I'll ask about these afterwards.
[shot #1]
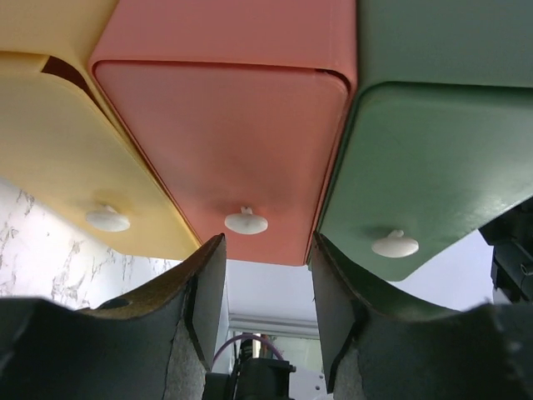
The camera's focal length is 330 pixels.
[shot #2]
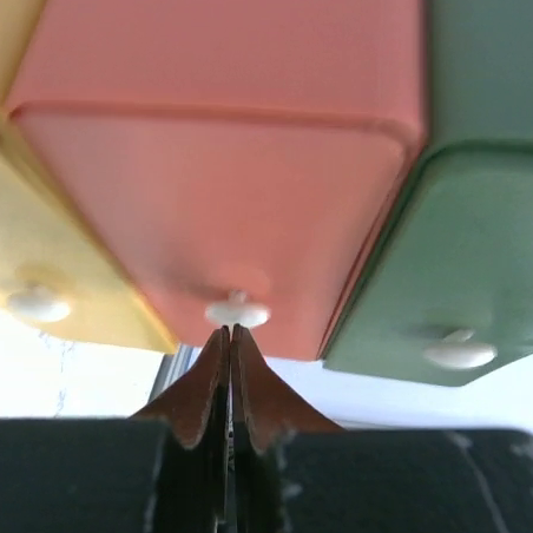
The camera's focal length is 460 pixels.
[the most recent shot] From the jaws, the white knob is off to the left as seen in the photo.
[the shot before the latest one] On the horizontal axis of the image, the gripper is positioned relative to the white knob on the left.
